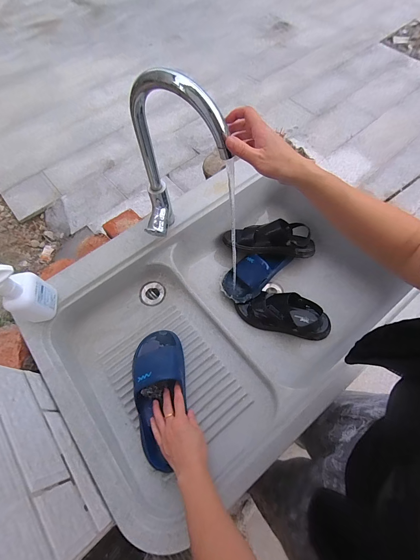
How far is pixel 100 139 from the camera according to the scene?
5.797 ft

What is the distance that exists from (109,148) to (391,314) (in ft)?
5.927

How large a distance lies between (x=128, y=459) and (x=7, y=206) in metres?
1.666

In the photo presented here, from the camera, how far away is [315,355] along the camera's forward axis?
66.1cm

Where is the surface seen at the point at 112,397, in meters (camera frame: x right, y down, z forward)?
(-0.198, 0.239, 0.555)

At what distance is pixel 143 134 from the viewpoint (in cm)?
44.8

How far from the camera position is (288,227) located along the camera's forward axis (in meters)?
0.796

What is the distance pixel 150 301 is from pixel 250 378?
29.2cm

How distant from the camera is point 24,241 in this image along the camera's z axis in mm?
1499

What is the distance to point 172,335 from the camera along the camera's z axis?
0.592 metres

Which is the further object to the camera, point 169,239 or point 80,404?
point 169,239

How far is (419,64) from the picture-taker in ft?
6.546

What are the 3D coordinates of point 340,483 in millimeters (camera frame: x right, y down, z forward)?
(187, 291, 392)

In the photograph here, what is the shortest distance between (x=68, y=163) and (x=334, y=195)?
1785mm

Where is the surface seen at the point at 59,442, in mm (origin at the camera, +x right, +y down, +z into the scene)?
(-242, 262, 442)

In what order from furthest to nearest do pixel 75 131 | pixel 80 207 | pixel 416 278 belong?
pixel 75 131 → pixel 80 207 → pixel 416 278

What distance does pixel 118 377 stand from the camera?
576 millimetres

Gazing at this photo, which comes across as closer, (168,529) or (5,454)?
(5,454)

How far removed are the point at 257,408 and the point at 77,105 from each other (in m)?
2.239

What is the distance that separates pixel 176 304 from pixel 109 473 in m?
0.340

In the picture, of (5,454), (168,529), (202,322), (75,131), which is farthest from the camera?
(75,131)

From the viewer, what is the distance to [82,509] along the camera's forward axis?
38.8 centimetres

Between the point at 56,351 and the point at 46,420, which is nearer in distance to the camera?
the point at 46,420
